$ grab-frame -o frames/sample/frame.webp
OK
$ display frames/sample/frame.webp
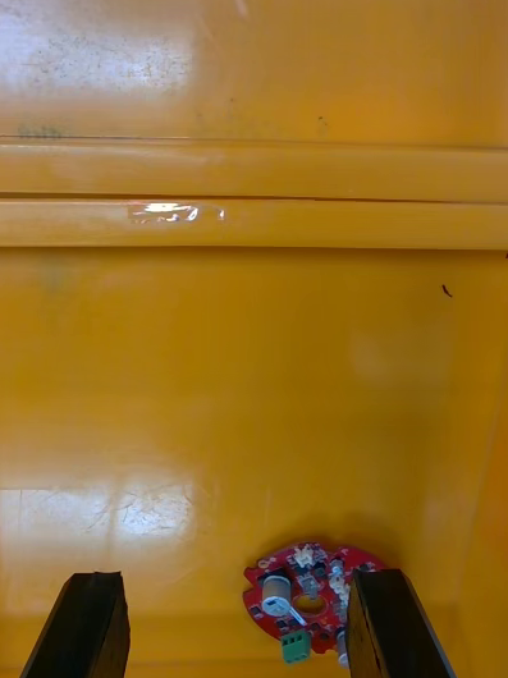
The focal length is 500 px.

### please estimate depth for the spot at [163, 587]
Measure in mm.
~291 mm

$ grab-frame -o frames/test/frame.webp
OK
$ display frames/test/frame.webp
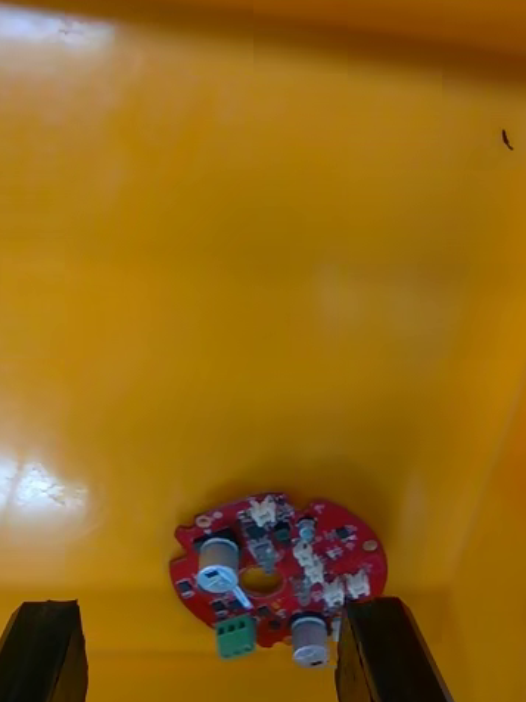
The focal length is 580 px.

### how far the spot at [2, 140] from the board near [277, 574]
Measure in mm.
~198 mm

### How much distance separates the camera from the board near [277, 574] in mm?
~249 mm

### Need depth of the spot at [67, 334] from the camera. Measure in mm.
~198 mm

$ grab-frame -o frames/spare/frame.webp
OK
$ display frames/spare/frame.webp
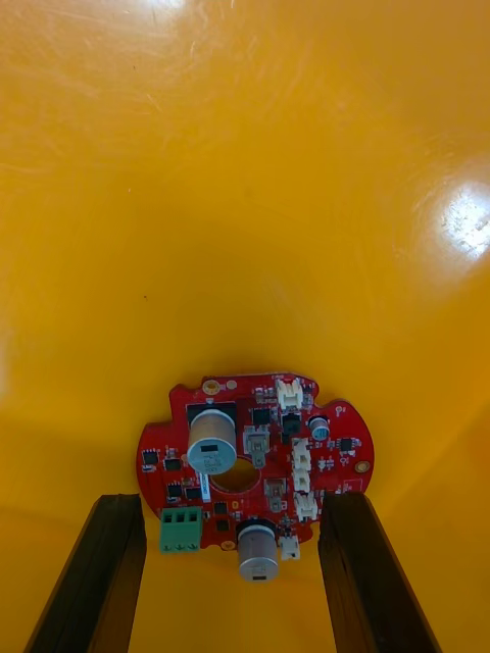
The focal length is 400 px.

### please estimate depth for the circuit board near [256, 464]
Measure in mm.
~144 mm

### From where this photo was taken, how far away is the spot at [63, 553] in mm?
~153 mm

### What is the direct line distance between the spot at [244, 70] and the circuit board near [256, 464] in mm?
~125 mm

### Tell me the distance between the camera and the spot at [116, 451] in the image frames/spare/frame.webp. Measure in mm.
~149 mm

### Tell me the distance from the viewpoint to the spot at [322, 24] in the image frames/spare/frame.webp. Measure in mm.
~104 mm

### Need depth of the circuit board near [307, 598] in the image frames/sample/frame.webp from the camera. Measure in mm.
~291 mm

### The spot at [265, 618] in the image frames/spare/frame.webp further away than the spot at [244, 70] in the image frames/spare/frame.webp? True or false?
True

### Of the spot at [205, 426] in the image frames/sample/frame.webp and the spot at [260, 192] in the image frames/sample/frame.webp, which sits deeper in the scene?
The spot at [205, 426] in the image frames/sample/frame.webp

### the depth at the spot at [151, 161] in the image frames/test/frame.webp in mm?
~179 mm

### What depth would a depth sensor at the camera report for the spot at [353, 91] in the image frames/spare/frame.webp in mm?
~113 mm

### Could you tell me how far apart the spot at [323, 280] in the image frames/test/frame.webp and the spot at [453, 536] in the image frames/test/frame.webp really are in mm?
~139 mm

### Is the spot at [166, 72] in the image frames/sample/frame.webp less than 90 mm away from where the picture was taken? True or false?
False

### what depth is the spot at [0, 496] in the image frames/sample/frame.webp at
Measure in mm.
~265 mm

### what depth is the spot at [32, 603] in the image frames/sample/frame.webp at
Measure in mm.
~292 mm

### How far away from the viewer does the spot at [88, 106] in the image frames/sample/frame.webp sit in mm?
~207 mm

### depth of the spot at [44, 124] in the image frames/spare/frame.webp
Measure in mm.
~103 mm

